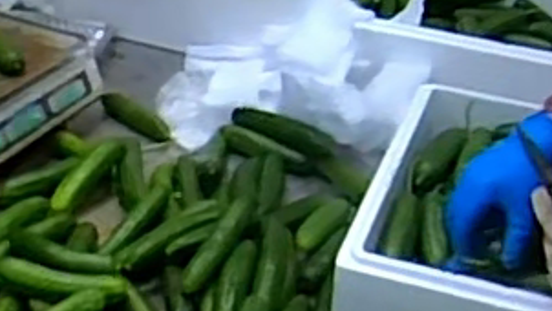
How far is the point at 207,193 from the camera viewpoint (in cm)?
128.6

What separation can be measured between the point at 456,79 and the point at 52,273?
0.656 metres

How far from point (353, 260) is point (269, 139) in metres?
0.431

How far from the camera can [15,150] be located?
131.1 cm

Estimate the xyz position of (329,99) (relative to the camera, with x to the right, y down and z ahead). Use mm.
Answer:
(72, -75, 1359)

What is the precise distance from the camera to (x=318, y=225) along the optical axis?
120.8 centimetres

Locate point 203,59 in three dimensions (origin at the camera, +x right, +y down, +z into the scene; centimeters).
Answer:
(-11.6, -15.5, 163.4)

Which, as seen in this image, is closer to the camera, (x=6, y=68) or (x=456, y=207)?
(x=456, y=207)

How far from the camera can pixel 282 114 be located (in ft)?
4.745

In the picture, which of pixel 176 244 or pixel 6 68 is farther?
pixel 6 68

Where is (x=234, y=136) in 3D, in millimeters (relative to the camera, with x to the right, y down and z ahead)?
(-58, -27, 1431)

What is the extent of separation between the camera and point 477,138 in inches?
52.18

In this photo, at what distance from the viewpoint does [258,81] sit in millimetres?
1533

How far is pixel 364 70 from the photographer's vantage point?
60.97 inches

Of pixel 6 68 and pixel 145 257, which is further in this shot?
pixel 6 68

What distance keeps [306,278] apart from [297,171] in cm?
25.4

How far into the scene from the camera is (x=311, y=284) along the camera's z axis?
3.859ft

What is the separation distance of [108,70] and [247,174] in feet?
1.475

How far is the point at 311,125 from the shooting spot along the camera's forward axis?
1.402 meters

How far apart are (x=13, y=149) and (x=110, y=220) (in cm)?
16.8

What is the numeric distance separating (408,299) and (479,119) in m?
0.404
